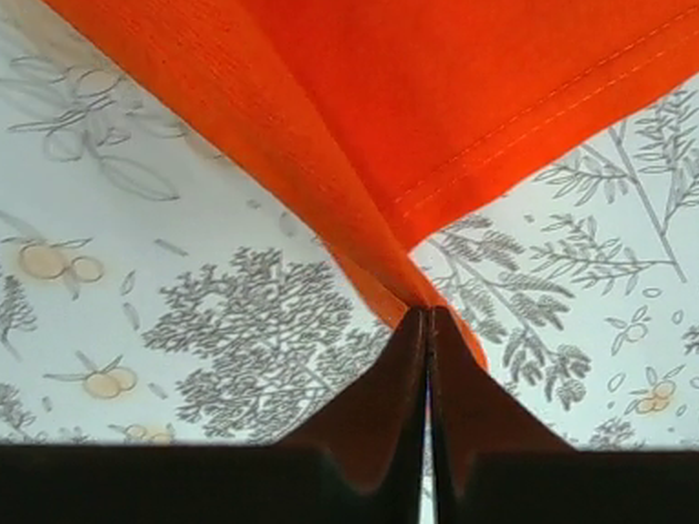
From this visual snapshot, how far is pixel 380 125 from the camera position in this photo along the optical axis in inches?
7.25

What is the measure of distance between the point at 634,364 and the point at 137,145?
183mm

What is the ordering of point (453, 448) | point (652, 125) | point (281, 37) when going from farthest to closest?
point (652, 125)
point (281, 37)
point (453, 448)

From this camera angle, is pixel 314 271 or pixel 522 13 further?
pixel 314 271

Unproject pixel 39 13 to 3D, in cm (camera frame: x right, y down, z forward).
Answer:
(-6.8, -5.5, 16.2)

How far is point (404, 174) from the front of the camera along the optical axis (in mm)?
193

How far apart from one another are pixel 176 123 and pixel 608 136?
117 mm

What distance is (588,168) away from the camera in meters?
0.201

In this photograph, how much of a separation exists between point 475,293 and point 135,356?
0.104m

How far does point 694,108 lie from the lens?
193 millimetres

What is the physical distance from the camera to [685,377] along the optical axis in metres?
0.261

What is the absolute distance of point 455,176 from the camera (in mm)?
195

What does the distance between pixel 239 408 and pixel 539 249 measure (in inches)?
4.32

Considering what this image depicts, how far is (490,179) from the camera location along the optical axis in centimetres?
19.6

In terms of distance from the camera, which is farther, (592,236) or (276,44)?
(592,236)

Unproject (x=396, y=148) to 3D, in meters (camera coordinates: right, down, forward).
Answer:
(0.013, -0.030, 0.188)

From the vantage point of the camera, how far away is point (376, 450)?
7.7 cm

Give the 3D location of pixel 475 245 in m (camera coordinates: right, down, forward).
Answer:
(0.038, -0.005, 0.213)

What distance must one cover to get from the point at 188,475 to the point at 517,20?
0.524 ft

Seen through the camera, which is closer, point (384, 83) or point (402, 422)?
point (402, 422)

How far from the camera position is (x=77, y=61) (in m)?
0.169

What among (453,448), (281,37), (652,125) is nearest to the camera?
(453,448)

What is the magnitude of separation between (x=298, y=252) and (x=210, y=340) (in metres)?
0.041
